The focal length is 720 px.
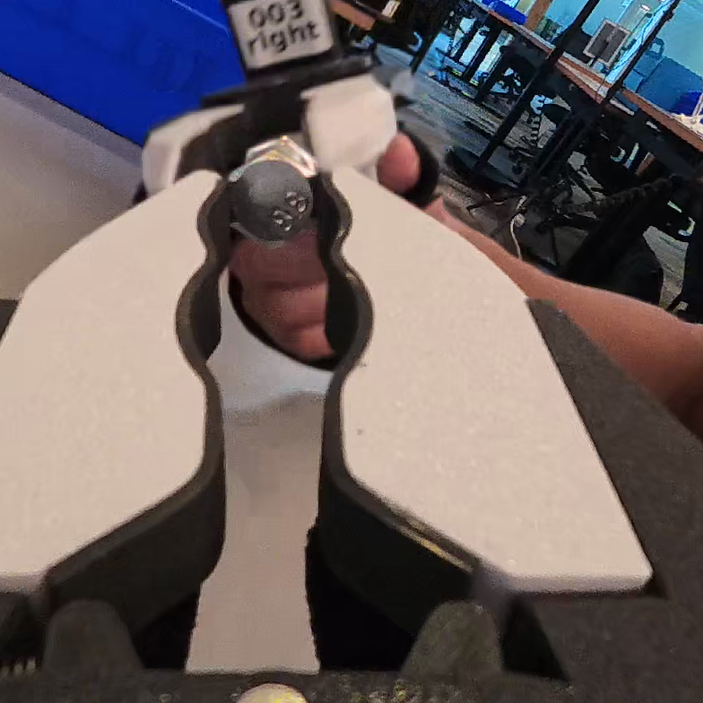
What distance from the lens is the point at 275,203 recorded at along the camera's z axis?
0.132 m

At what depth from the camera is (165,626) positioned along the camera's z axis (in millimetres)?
229

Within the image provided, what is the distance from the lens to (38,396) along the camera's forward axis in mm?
79

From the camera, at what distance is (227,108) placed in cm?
26.1

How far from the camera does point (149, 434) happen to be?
76 mm

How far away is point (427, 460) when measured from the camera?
7.7cm

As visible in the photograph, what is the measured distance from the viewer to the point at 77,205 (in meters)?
0.371

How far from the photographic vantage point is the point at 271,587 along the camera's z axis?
263mm
